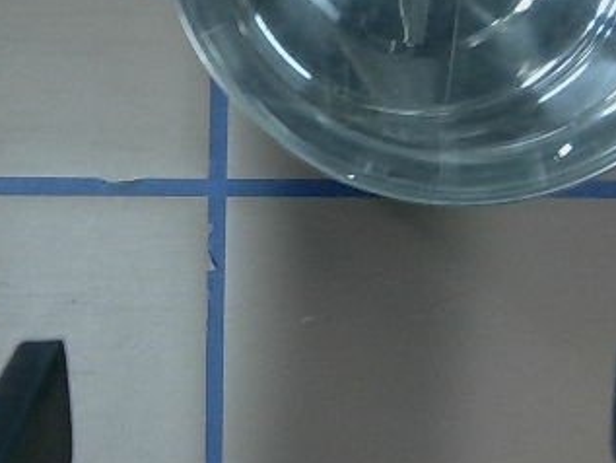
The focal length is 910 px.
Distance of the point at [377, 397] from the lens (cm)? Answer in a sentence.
The point at [377, 397] appears at a camera distance of 52.6 centimetres.
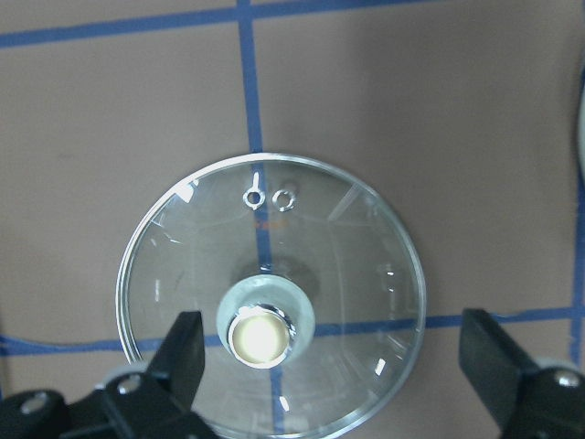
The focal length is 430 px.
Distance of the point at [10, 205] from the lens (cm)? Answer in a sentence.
The point at [10, 205] appears at a camera distance of 32.8 centimetres.
